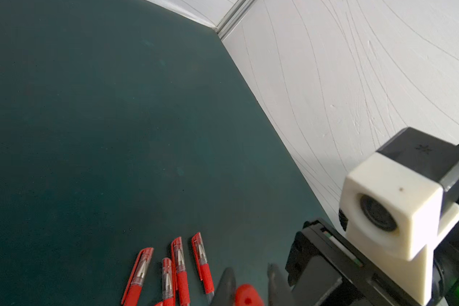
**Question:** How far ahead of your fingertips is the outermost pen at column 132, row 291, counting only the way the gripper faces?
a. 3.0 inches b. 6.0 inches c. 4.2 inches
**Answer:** a

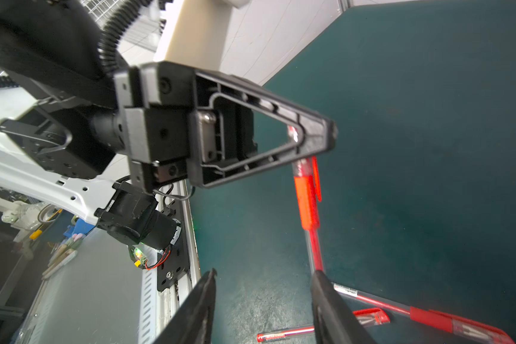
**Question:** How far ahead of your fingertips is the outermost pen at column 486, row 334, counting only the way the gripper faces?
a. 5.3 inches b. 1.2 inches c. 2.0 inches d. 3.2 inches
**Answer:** b

